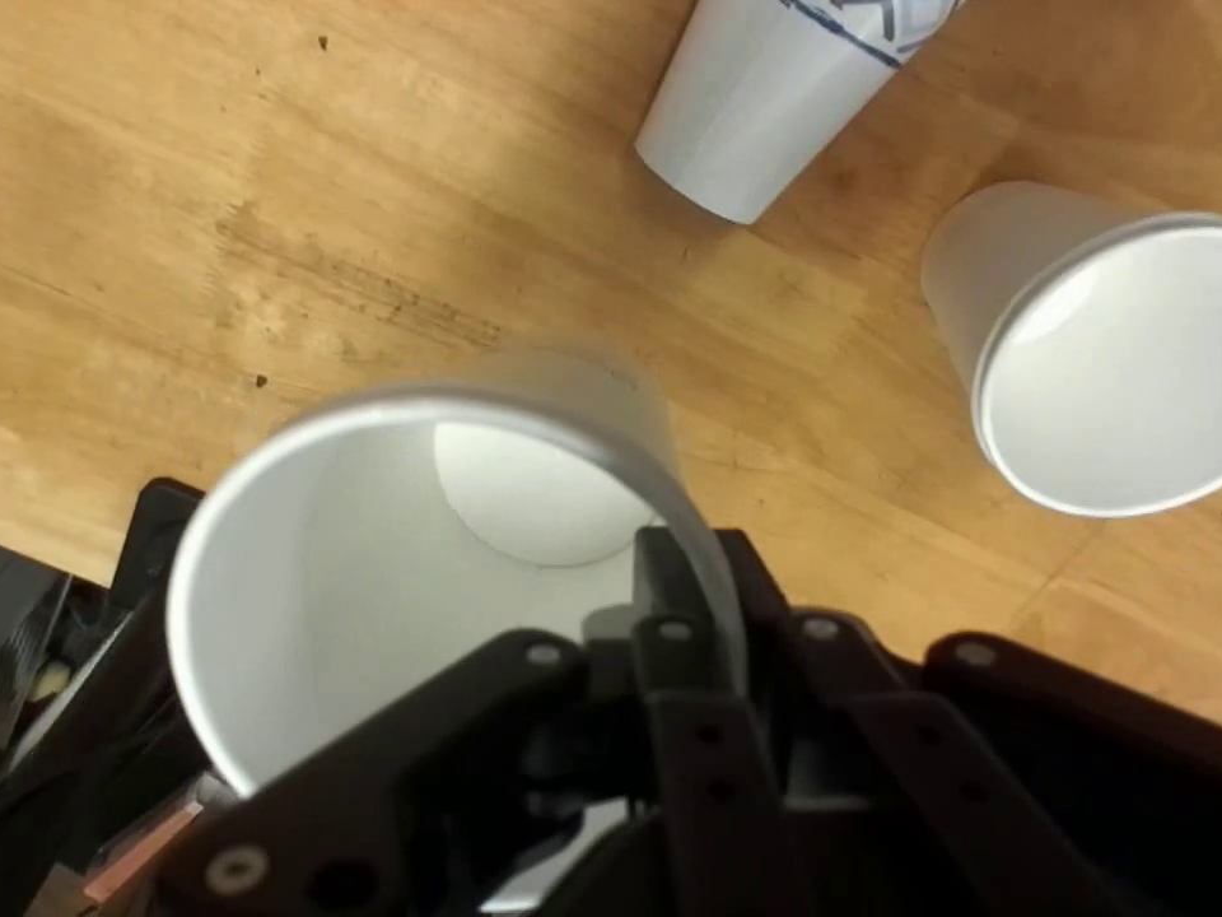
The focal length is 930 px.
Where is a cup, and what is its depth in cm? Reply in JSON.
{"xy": [1136, 322], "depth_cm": 31.6}
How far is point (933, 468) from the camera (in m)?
0.412
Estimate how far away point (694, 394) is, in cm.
40.3
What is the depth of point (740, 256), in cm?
37.2
